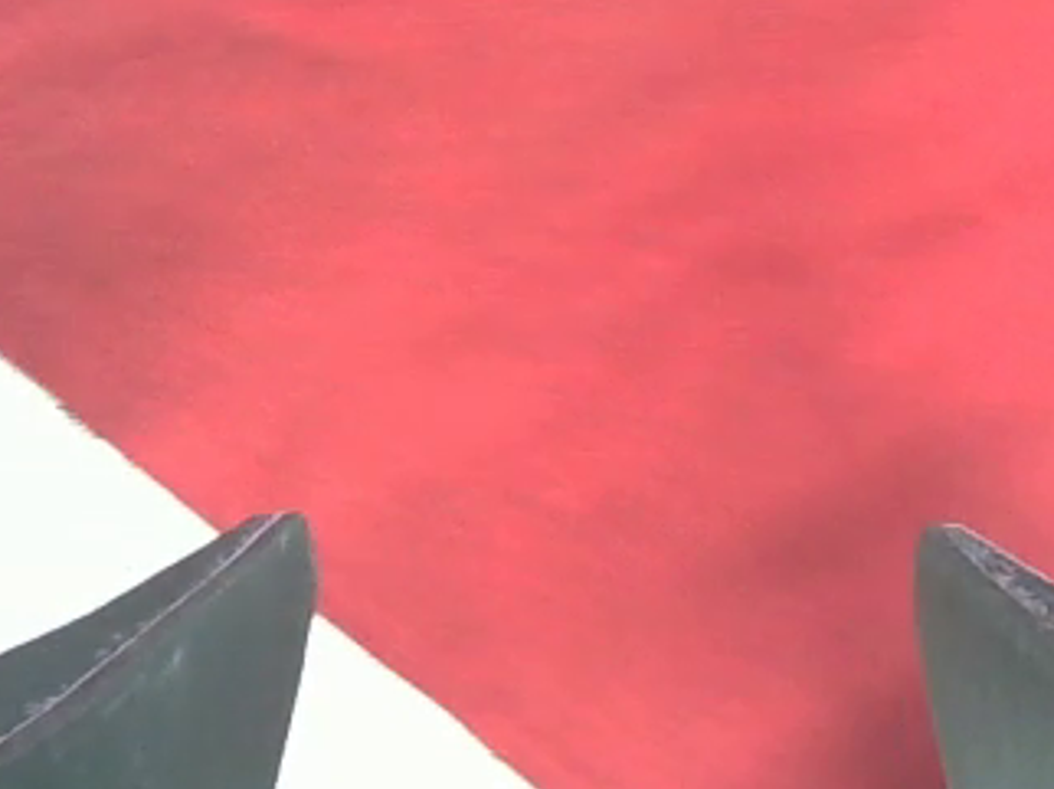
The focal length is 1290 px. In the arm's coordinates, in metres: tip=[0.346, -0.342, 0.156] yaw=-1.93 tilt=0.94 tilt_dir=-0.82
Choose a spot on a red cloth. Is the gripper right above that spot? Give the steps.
Red cloth: at (639, 106)
Spot straight below the gripper: (280, 442)
Error right in the picture: about 0.082 m
Error up in the picture: about 0.074 m
Picture right, in the arm's axes = (cos(yaw), sin(yaw)) = (cos(-1.93), sin(-1.93)) = (-0.352, -0.936)
Picture up, in the arm's axes = (-sin(yaw), cos(yaw)) = (0.936, -0.352)
Move = error right * picture right + error up * picture up = 0.082 * (-0.352, -0.936) + 0.074 * (0.936, -0.352) = (0.040, -0.103) m
Target = tip + move = (0.346, -0.342) + (0.040, -0.103) = (0.386, -0.445) m
Distance to move = sqrt(0.040^2 + (-0.103)^2) = 0.110 m
Lined up (within 0.02 m)? 0.110 >= 0.02, so no
